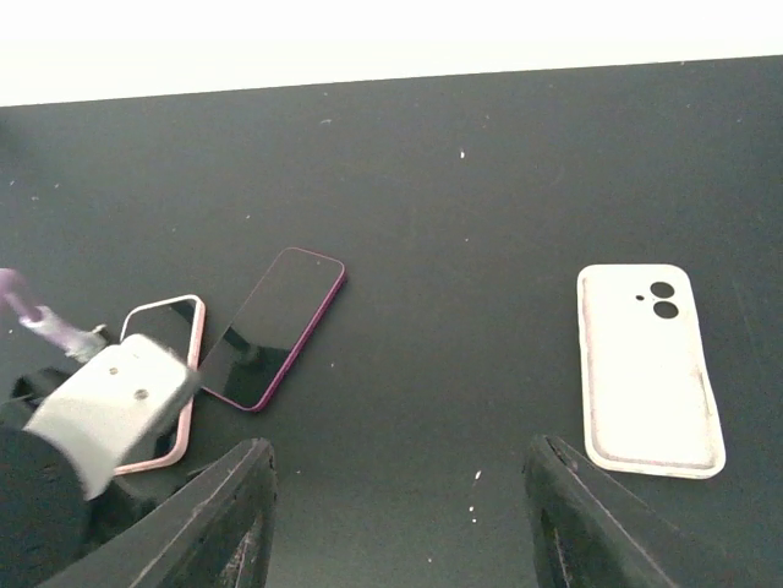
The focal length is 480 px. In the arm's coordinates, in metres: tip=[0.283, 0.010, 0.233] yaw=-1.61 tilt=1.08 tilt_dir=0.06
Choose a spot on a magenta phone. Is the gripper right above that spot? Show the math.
Magenta phone: at (242, 370)
Where the gripper would land: (467, 575)
Error right in the picture ≈ -0.166 m
Error up in the picture ≈ 0.144 m
Picture right, in the arm's axes = (cos(yaw), sin(yaw)) = (cos(-1.61), sin(-1.61)) = (-0.039, -0.999)
Picture up, in the arm's axes = (-sin(yaw), cos(yaw)) = (0.999, -0.039)
Move = error right × picture right + error up × picture up = -0.166 × (-0.039, -0.999) + 0.144 × (0.999, -0.039) = (0.150, 0.160) m
Goal = tip + move = (0.283, 0.010) + (0.150, 0.160) = (0.433, 0.170) m
Length of the move = √(0.150² + 0.160²) = 0.219 m
Lined up (within 0.02 m)? 0.219 ≥ 0.02, so no
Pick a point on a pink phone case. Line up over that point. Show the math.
Pink phone case: at (340, 278)
Where the gripper would land: (467, 575)
Error right in the picture ≈ -0.089 m
Error up in the picture ≈ 0.222 m
Picture right, in the arm's axes = (cos(yaw), sin(yaw)) = (cos(-1.61), sin(-1.61)) = (-0.039, -0.999)
Picture up, in the arm's axes = (-sin(yaw), cos(yaw)) = (0.999, -0.039)
Move = error right × picture right + error up × picture up = -0.089 × (-0.039, -0.999) + 0.222 × (0.999, -0.039) = (0.225, 0.080) m
Goal = tip + move = (0.283, 0.010) + (0.225, 0.080) = (0.508, 0.090) m
Length of the move = √(0.225² + 0.080²) = 0.239 m
Lined up already (within 0.02 m)? 0.239 ≥ 0.02, so no
